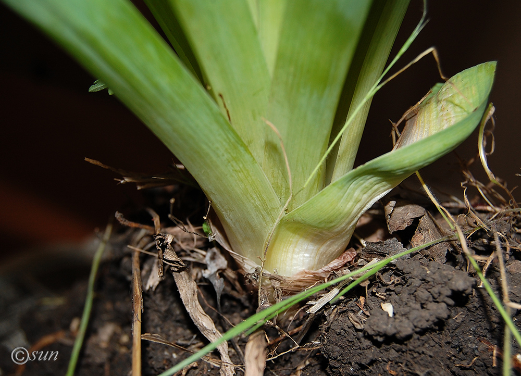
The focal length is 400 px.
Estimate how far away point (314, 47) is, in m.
0.11
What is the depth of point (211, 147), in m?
0.13
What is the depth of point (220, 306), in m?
0.18
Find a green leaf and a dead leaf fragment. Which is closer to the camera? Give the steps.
Green leaf: pixel (379, 176), depth ≈ 13.1 cm
Dead leaf fragment: pixel (401, 214), depth ≈ 16.3 cm
Comparison: 13.1 < 16.3
Closer: green leaf
